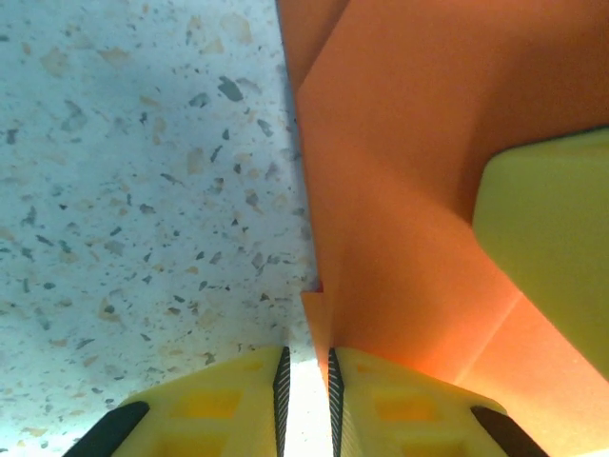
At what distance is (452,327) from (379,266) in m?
0.027

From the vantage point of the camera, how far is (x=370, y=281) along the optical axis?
0.285ft

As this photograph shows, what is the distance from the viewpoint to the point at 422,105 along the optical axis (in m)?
0.072

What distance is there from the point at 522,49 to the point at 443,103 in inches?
0.62

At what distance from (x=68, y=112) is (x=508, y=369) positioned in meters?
0.121

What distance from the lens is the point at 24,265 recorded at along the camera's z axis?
0.069m

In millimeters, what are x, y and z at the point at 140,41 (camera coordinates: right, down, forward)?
(-28, -31, 62)

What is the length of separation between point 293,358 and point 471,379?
51mm

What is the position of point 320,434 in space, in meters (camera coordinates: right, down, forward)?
(0.005, 0.062, 0.110)

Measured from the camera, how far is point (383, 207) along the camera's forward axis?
0.080 metres

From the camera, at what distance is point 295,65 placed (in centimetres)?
6.9

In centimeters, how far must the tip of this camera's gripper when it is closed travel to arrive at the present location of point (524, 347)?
5.9

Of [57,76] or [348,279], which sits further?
[348,279]

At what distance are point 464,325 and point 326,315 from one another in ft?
0.117

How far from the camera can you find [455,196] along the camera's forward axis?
0.079 metres

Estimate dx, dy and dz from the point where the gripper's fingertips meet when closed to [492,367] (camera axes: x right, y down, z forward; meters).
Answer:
(0.051, 0.004, 0.009)

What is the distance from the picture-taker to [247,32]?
0.216 feet

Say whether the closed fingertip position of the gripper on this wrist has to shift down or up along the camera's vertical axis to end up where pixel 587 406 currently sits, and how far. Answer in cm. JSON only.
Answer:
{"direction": "down", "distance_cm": 2.2}

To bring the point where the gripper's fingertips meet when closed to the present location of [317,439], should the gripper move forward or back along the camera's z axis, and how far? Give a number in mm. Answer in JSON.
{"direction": "forward", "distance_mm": 18}

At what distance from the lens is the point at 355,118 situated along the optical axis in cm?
7.2

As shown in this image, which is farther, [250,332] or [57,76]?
[250,332]

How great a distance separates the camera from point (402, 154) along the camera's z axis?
0.076m

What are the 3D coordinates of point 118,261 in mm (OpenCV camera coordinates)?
(-37, 7, 74)
